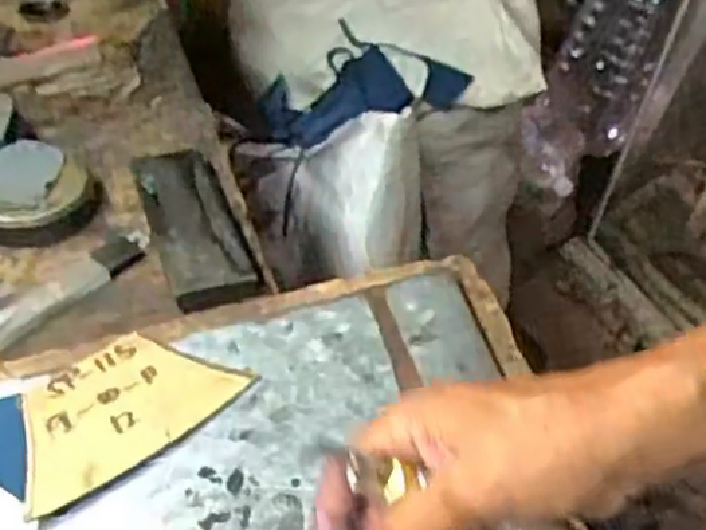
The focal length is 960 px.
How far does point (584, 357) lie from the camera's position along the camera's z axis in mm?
1714

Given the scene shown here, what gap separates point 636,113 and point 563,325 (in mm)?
416

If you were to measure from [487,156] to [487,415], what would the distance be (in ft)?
2.991

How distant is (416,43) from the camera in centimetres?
113.9

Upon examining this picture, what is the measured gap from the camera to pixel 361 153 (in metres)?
0.957

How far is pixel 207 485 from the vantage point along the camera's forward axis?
0.466 meters

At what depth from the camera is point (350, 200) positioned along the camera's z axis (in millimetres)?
1003

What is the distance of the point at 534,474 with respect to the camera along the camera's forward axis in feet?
1.131

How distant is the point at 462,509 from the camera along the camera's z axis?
13.65 inches

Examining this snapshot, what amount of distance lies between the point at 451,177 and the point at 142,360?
791 mm

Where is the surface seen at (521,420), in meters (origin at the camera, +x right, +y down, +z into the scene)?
(0.062, 0.057, 0.350)

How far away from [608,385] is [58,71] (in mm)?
613

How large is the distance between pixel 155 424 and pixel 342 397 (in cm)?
9.6

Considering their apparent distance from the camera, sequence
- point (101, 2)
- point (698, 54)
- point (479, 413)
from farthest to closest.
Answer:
1. point (698, 54)
2. point (101, 2)
3. point (479, 413)

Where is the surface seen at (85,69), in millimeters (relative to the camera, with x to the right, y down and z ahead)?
(-225, -165, 815)

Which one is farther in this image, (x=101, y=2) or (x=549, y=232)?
(x=549, y=232)

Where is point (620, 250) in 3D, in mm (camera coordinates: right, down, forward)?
(531, -29, 1886)

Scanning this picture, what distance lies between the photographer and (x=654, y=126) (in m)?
1.767

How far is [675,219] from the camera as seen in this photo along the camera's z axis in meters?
1.851

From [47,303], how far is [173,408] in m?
0.141

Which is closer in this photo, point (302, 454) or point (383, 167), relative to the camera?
point (302, 454)

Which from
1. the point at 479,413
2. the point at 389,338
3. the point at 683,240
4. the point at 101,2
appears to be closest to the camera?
the point at 479,413

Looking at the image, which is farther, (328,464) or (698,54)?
(698,54)
